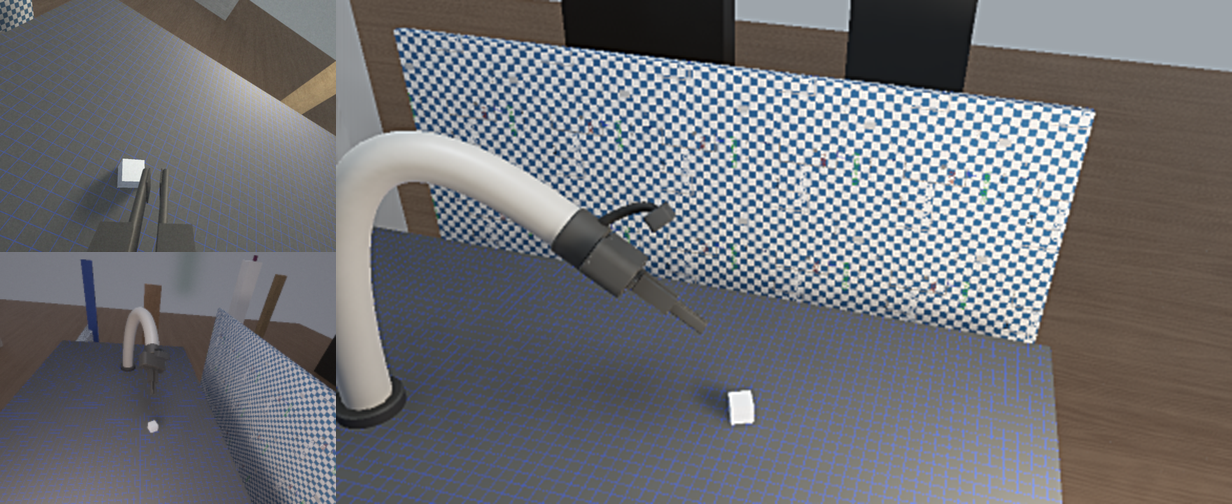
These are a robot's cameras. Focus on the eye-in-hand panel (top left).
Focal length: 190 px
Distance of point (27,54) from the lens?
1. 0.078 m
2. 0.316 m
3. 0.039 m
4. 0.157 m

2. 0.316 m

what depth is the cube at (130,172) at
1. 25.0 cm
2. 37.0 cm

1. 25.0 cm

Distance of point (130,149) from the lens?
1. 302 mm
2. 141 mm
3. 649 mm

1. 302 mm

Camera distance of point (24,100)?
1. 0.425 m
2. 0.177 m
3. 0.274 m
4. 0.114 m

3. 0.274 m

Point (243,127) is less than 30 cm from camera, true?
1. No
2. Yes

1. No

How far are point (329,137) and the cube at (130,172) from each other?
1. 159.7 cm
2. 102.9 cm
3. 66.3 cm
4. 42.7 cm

3. 66.3 cm

